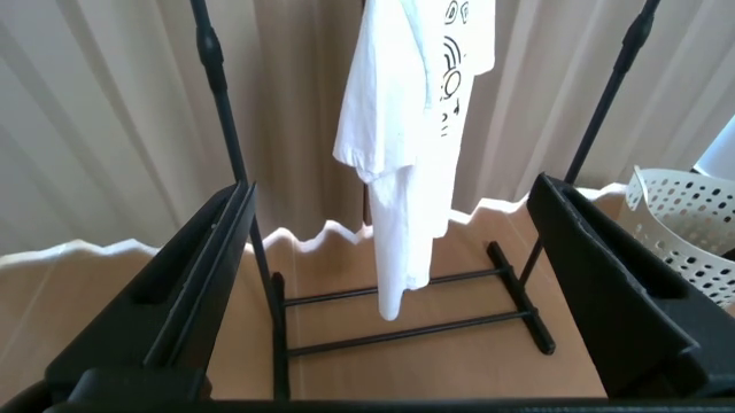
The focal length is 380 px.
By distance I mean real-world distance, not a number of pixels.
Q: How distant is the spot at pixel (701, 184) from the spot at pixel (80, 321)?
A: 75.9 inches.
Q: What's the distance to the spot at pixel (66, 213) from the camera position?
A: 44.0 inches.
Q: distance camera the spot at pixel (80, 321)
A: 43.1 inches.
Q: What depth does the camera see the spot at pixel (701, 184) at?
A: 44.6 inches.
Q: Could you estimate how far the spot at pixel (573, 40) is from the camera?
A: 39.2 inches.
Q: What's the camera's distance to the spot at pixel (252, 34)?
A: 33.9 inches.
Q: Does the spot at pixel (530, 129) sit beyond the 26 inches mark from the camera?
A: Yes.
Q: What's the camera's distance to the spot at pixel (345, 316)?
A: 45.0 inches.
